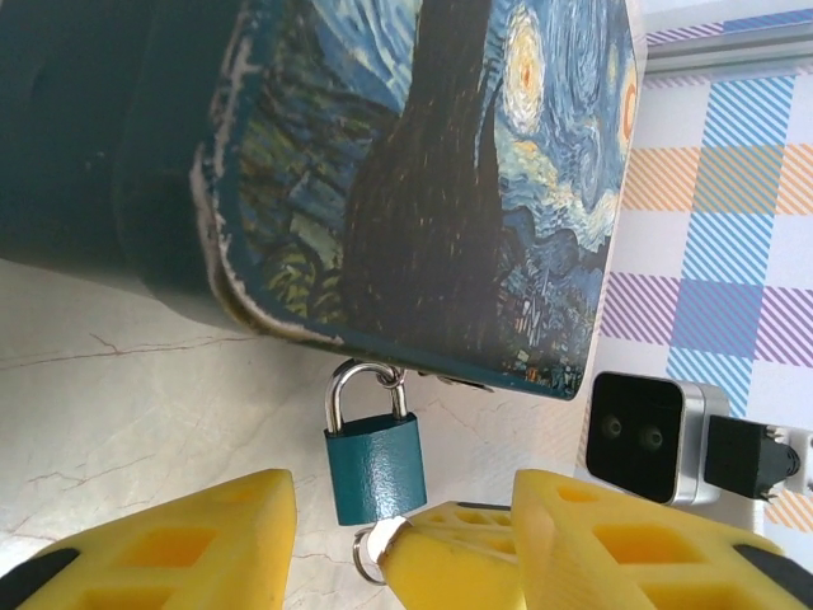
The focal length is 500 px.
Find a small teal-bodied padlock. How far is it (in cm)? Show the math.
Pixel: (374, 451)
Edge pixels: (326, 446), (418, 433)
Size in the image = sqrt((418 - 326)**2 + (446 - 433)**2) = 93 px
Real size ~ 2.4 cm
Depth = focal length * real size / size in the image = 500 * 2.4 / 93 = 12.9 cm
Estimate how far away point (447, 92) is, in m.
0.073
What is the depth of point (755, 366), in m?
0.574
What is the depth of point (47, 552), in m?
0.063
